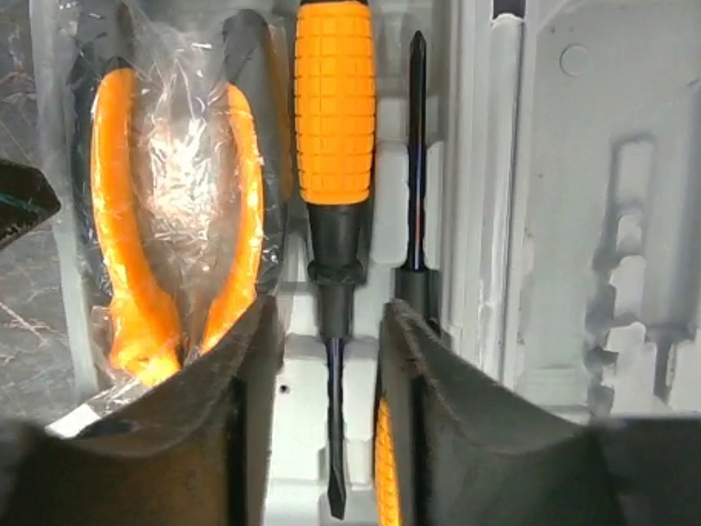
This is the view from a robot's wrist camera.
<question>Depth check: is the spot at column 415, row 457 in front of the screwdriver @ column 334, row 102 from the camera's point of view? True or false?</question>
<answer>True.</answer>
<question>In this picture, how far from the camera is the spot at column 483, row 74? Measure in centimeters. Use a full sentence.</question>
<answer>The spot at column 483, row 74 sits 15.7 centimeters from the camera.</answer>
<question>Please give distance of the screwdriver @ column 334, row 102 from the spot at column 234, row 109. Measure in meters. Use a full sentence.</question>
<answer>The spot at column 234, row 109 lies at a distance from the screwdriver @ column 334, row 102 of about 0.027 meters.</answer>
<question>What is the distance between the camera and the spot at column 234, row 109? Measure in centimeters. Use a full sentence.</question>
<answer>The z-distance from the camera to the spot at column 234, row 109 is 15.8 centimeters.</answer>
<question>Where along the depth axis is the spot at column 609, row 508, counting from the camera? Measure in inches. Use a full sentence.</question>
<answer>Relative to the camera, the spot at column 609, row 508 sits at a depth of 1.5 inches.</answer>
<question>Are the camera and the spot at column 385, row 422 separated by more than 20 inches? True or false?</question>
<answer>False.</answer>
